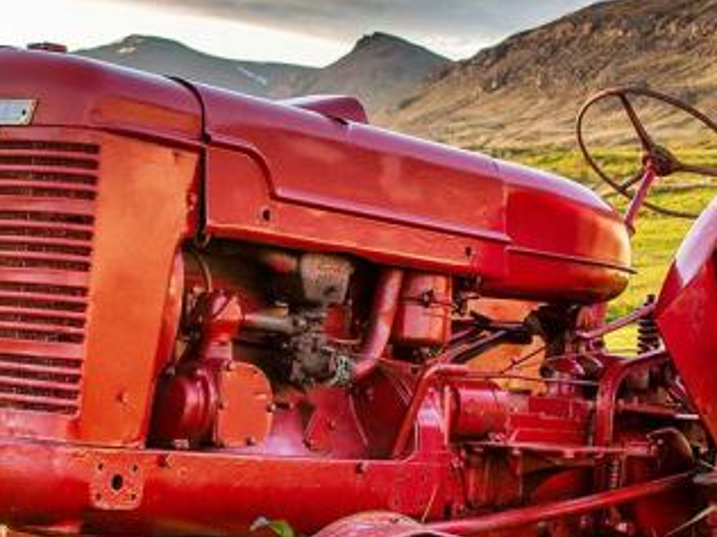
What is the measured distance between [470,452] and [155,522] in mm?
1205

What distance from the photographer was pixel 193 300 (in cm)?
417

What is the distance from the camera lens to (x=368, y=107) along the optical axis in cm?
514

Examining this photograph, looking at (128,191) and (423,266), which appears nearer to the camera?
(128,191)

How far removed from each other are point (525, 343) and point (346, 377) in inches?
46.2

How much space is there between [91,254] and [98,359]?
9.6 inches

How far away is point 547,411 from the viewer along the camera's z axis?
5.14m

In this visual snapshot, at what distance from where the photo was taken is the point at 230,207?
13.6ft

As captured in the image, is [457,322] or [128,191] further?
[457,322]

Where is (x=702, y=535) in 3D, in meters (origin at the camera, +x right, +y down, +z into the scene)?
(1.07, 0.84, 5.33)

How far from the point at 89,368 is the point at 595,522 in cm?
211

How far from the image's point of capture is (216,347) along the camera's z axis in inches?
163

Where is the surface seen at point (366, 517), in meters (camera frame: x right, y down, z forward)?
(0.02, 0.57, 3.85)

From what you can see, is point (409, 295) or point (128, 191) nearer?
point (128, 191)

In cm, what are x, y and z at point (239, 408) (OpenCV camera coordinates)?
(-29, 34, 410)

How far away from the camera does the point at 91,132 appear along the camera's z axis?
3.91 meters

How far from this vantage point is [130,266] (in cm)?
392

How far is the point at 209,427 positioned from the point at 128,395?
25 cm

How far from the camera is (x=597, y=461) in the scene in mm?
5318

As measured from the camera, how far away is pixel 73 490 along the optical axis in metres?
3.82

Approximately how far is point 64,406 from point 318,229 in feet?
2.94
